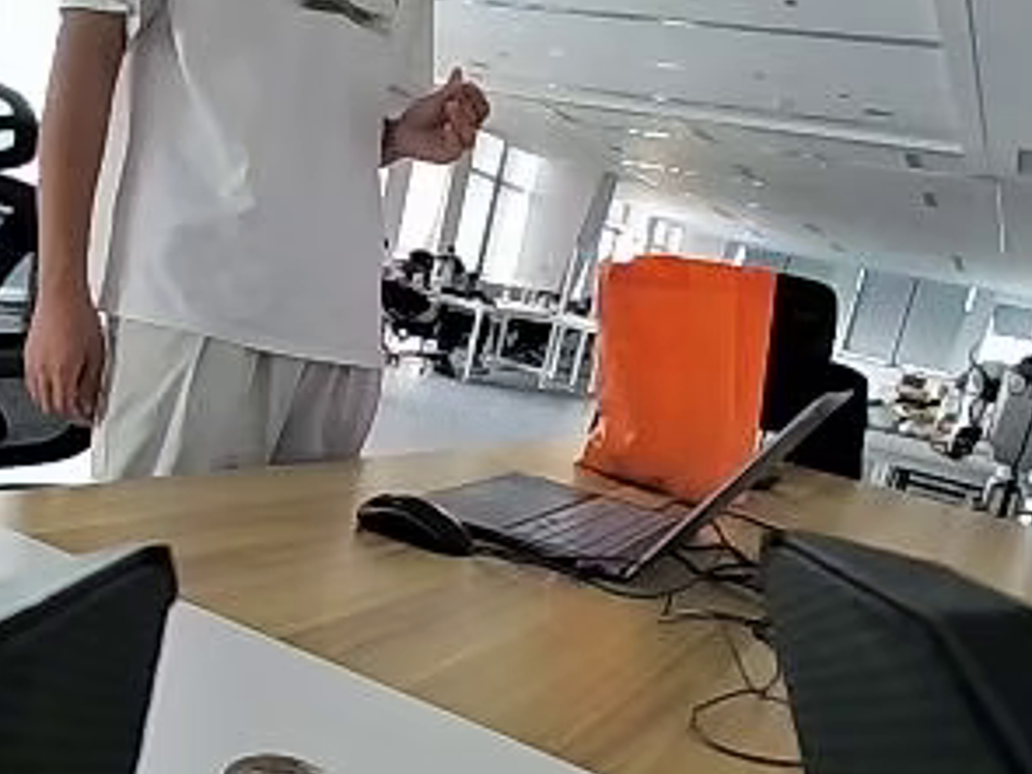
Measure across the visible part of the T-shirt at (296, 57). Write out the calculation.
Physical span: about 31.4 cm
Opposite edges: (129, 27), (429, 81)
Apparent span = sqrt((429 - 129)^2 + (81 - 27)^2) = 305 px
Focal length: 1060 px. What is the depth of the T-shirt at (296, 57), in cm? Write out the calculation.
Distance from the camera = focal length * physical span / apparent span = 1060 * 31.4 / 305 = 109.1 cm
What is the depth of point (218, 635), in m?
0.593
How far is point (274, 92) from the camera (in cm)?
103.7
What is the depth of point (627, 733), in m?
0.585
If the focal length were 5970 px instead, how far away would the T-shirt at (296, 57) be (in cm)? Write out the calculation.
Distance from the camera = focal length * physical span / apparent span = 5970 * 31.4 / 305 = 614.6 cm
